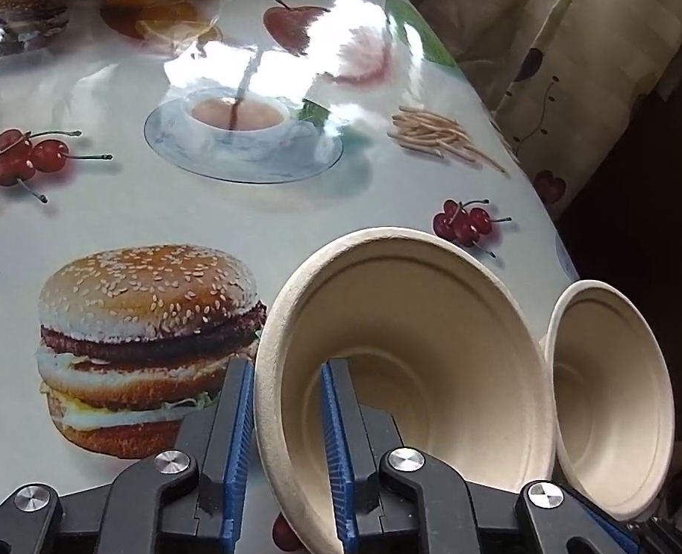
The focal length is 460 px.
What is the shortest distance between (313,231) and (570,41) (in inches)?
14.90

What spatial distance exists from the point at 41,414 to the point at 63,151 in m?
0.115

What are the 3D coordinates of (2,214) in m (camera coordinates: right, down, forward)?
(-0.134, -0.024, 0.146)

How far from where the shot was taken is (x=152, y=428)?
14.6 cm

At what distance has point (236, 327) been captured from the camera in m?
0.180

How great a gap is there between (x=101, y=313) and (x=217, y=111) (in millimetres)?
126

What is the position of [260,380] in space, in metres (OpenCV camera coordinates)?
(-0.021, 0.028, 0.121)

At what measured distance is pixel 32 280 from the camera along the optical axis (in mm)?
144

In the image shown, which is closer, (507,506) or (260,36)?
(507,506)

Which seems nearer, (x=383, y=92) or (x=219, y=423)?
(x=219, y=423)

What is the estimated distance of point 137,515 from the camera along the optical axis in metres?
0.063

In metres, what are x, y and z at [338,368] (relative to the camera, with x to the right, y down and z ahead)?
(0.000, 0.024, 0.119)

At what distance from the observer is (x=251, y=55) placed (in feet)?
0.847

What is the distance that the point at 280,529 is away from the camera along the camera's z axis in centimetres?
15.3

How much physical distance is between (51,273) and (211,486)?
0.395 ft

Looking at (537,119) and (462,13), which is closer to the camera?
(537,119)

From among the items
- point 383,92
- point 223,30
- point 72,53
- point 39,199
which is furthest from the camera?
point 383,92

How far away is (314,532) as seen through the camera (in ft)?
0.358

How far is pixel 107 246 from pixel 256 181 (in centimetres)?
8.1

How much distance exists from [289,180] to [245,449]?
15.9 centimetres

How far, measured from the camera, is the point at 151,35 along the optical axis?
226mm

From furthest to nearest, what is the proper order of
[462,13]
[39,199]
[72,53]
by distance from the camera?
[462,13]
[72,53]
[39,199]

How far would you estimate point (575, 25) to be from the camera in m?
0.377
